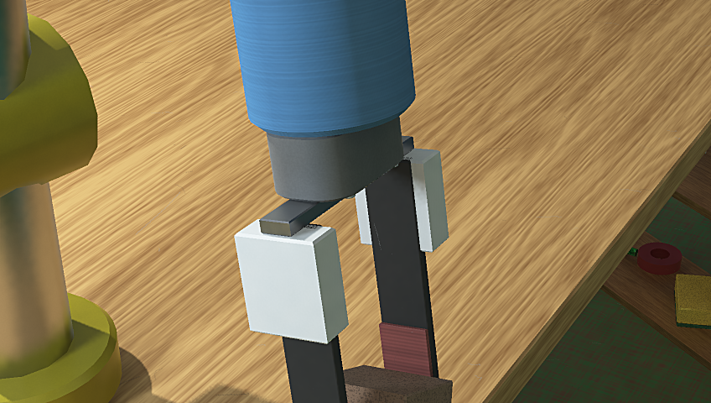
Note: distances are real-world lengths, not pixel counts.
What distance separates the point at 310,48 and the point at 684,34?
905mm

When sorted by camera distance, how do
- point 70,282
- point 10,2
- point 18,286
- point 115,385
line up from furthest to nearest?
point 70,282 → point 115,385 → point 18,286 → point 10,2

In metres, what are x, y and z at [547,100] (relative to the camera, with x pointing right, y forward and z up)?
(0.175, 1.149, 0.092)

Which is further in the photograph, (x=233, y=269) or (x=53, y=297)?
(x=233, y=269)

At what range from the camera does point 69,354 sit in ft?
2.531

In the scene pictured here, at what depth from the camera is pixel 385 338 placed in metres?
0.560

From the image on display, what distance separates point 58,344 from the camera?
30.09 inches

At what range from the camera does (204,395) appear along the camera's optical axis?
31.11 inches

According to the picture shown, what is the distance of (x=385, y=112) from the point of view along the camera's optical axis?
18.21 inches

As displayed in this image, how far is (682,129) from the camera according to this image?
109.2 cm

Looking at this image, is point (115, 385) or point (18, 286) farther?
point (115, 385)

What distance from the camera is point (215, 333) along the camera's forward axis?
84.6 centimetres

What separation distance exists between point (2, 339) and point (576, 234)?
1.411 ft

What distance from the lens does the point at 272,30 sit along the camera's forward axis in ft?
1.471

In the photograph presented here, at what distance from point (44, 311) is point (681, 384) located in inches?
50.75

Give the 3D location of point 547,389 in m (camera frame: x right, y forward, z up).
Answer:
(0.279, 1.832, -0.273)

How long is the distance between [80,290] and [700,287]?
1301 mm

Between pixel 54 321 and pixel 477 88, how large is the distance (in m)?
0.542

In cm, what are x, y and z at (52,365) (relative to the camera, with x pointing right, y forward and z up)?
(-18.3, 76.2, -9.9)

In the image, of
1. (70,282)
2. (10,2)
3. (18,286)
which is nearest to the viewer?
(10,2)

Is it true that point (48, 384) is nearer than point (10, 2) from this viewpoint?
No

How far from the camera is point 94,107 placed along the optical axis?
0.708 meters

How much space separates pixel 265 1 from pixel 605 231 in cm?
55.8
